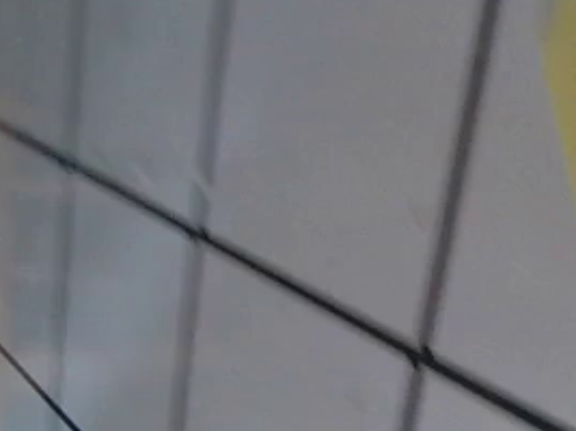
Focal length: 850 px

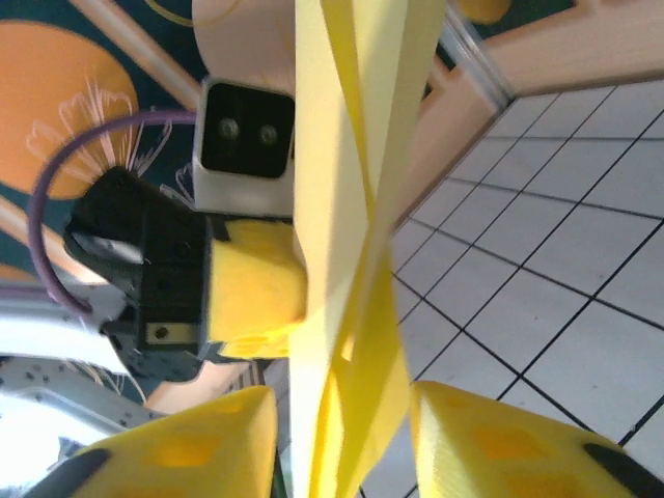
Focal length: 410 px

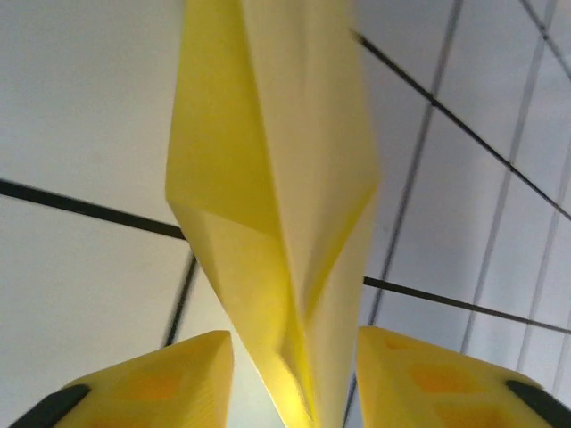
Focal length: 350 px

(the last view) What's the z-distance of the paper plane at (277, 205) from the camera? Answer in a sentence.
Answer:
That's 12.7 centimetres.
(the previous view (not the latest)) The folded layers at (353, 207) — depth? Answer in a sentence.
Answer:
The folded layers at (353, 207) sit about 9.5 centimetres away.
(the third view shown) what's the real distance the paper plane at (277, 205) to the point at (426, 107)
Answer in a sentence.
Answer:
They're about 10.7 centimetres apart.
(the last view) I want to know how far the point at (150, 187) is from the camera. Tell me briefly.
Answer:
Approximately 11.0 centimetres.
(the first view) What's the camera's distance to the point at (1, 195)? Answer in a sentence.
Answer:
The depth is 40.7 centimetres.
